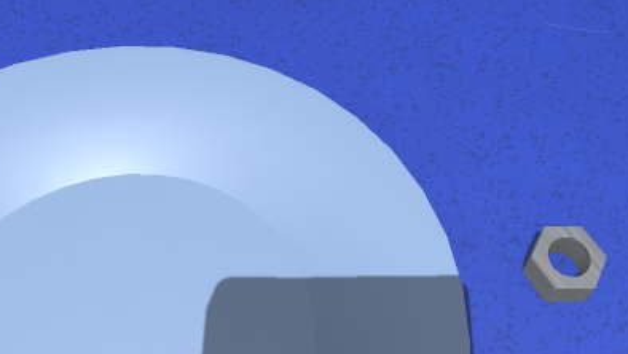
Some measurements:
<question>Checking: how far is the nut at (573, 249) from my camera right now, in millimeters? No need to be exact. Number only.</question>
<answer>216</answer>
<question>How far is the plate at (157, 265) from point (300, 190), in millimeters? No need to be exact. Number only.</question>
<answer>44</answer>
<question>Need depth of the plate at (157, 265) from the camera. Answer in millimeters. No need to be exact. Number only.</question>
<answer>211</answer>
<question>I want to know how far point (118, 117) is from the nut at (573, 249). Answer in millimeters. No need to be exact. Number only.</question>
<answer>139</answer>
